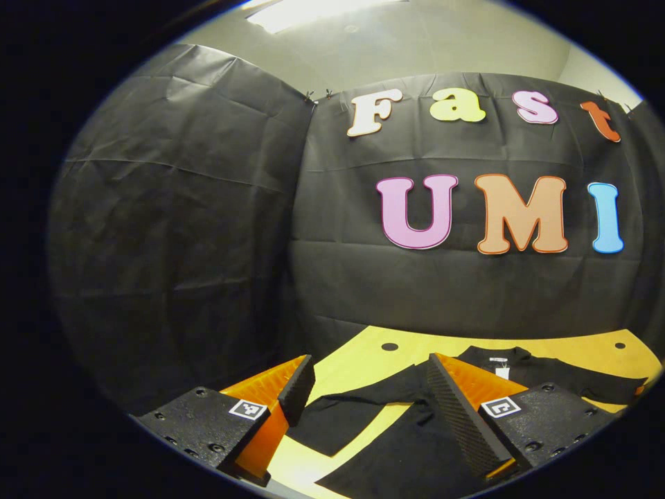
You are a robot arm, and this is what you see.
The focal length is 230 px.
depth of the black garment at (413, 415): 0.262 m
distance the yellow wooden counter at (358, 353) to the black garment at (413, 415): 0.285 m
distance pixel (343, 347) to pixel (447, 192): 0.661 m
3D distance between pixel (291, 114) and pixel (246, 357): 1.271 m
